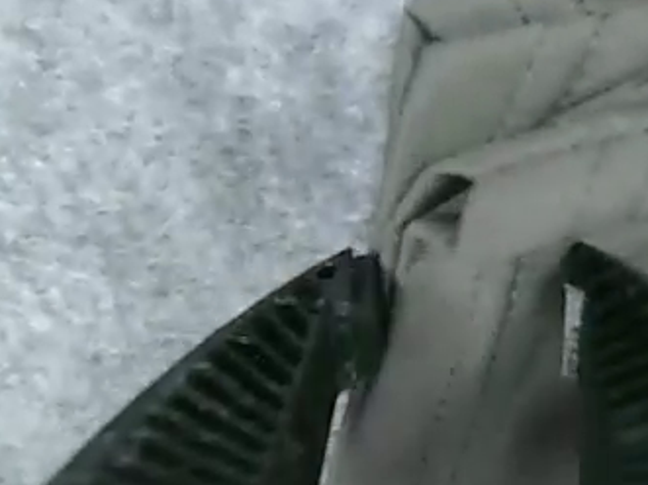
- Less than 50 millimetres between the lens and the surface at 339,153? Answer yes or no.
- no
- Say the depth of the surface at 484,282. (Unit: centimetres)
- 11.9 centimetres
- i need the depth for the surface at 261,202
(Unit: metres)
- 0.126 metres
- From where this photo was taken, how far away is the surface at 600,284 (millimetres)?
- 107 millimetres
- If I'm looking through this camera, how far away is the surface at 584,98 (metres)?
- 0.104 metres
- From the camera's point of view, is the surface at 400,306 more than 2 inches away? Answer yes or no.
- yes
